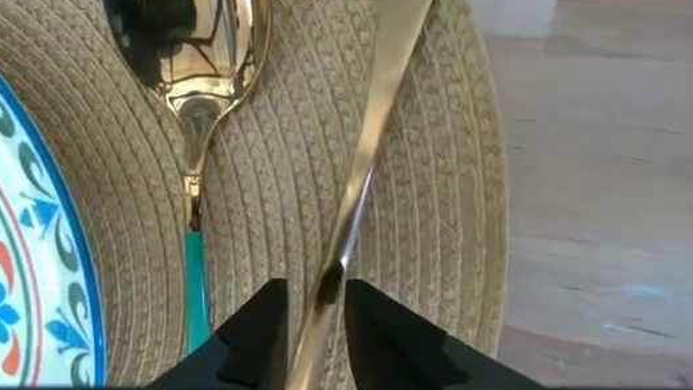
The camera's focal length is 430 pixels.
Operator: Which way should I push the gold knife at <374, 131> to get it closer to the spoon at <190, 105>: right or left, from the camera's view?
Robot: left
Operator: To stop the spoon at <190, 105> from being pushed sideways into the gold knife at <374, 131>, which side of the spoon at <190, 105> should a stopper go on, right or left, as the camera sees it?
Robot: right
